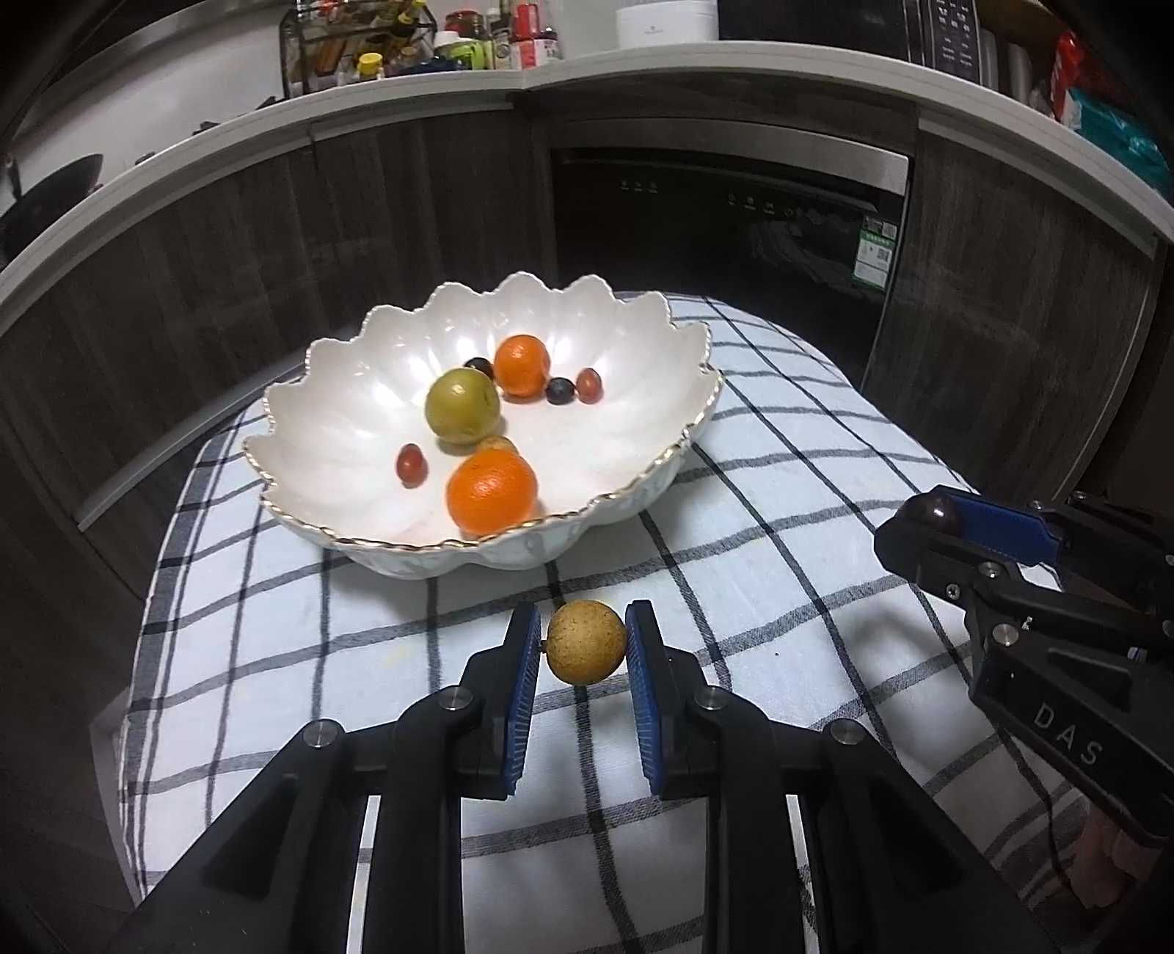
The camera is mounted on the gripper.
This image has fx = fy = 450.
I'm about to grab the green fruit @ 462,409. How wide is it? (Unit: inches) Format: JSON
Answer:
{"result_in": 1.8}
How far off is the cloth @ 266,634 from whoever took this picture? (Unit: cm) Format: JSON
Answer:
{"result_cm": 19.2}
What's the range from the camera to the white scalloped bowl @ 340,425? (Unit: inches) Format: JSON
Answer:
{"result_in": 11.1}
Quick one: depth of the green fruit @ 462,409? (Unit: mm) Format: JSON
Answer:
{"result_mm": 259}
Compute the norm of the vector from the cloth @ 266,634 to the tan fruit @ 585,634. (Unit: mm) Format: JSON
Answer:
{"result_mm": 194}
